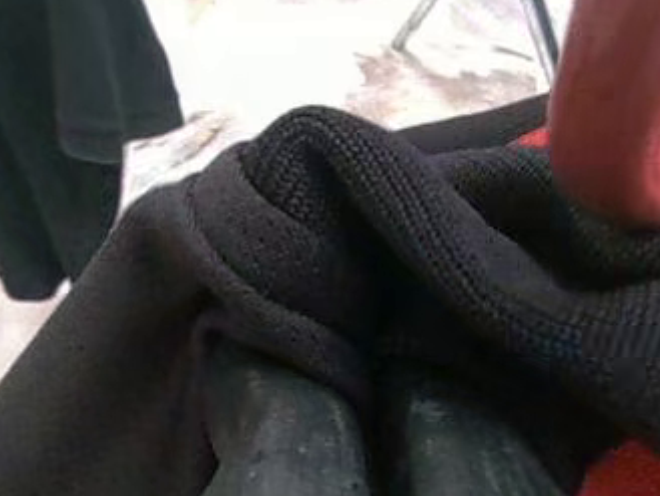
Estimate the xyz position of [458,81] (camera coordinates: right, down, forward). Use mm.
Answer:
(197, -254, 1295)

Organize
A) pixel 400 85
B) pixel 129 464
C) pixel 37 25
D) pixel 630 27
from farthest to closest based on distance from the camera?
pixel 400 85, pixel 37 25, pixel 129 464, pixel 630 27

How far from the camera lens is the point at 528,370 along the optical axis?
0.07 metres

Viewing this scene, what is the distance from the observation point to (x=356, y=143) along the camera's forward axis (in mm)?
75

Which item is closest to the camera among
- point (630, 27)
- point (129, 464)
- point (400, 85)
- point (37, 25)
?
point (630, 27)

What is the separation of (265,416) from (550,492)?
0.02 meters

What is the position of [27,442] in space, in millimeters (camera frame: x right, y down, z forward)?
(-42, 27, 108)

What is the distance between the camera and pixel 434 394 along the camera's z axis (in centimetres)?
7.1

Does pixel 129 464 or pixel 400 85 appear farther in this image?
pixel 400 85

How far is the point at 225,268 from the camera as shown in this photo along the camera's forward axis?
7.9 centimetres

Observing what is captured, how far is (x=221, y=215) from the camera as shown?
8.1 centimetres

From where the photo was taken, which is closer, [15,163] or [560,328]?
[560,328]

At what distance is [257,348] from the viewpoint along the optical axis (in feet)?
0.26

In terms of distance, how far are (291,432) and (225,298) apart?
0.060ft

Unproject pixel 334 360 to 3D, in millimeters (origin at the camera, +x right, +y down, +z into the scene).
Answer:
(0, 11, 74)

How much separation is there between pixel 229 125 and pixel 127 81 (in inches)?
25.53

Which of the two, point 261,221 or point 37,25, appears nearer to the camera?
point 261,221

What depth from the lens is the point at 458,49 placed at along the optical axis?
135.2cm

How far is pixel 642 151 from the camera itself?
6.3 centimetres

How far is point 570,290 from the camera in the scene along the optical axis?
0.07 meters

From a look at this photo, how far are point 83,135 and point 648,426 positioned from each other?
1.951 feet
